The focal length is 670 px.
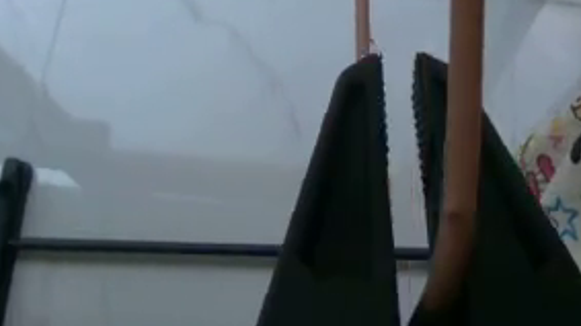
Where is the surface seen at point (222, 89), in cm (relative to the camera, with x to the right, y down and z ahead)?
(-9.4, -10.7, 95.5)

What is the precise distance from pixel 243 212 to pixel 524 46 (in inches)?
18.47

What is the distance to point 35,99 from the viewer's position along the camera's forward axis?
96.2cm

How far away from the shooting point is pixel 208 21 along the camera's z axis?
0.976 metres

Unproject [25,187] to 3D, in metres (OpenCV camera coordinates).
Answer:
(-0.354, 0.030, 0.934)

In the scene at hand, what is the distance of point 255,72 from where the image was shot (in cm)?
95.8

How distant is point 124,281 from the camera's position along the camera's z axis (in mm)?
908

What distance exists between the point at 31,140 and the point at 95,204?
130 millimetres

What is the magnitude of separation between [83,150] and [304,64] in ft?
1.084

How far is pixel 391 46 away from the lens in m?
0.967

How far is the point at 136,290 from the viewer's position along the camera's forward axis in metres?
0.905

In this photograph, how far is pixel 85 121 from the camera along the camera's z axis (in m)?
0.954

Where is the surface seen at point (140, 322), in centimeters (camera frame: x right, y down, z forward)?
(-18.9, 20.2, 89.7)

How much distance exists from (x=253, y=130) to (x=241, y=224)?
131mm

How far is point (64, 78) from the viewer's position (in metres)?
0.967

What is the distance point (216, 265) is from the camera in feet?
2.982
